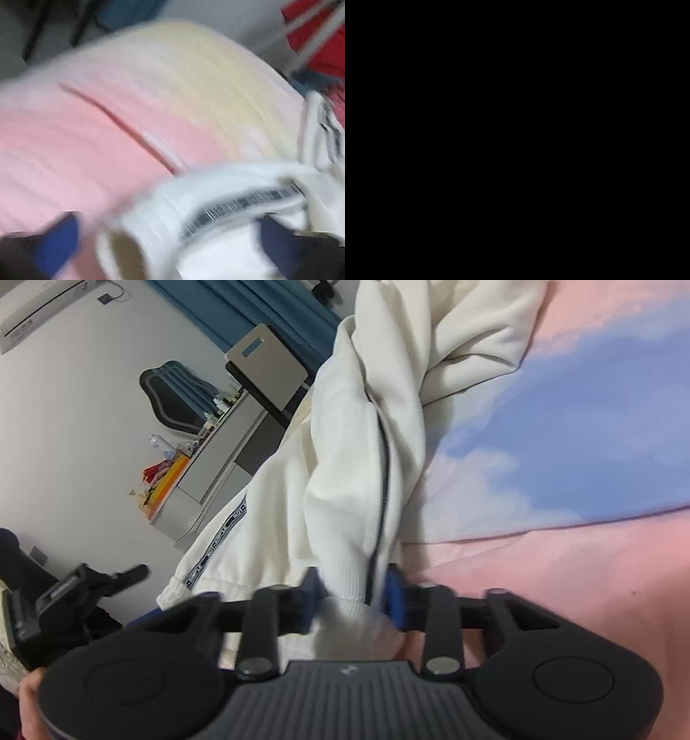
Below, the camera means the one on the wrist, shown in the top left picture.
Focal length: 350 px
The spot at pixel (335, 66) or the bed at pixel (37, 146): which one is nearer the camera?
The bed at pixel (37, 146) is nearer the lens.
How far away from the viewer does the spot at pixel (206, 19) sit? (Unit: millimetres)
About 1813 millimetres.
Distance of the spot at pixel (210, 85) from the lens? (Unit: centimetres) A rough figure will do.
Estimated at 53 centimetres.
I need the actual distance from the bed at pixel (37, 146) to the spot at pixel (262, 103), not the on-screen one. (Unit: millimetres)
Close to 417 millimetres.
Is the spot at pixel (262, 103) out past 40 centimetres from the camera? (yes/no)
Yes.
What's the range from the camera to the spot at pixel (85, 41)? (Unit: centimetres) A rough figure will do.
Maybe 170 centimetres.
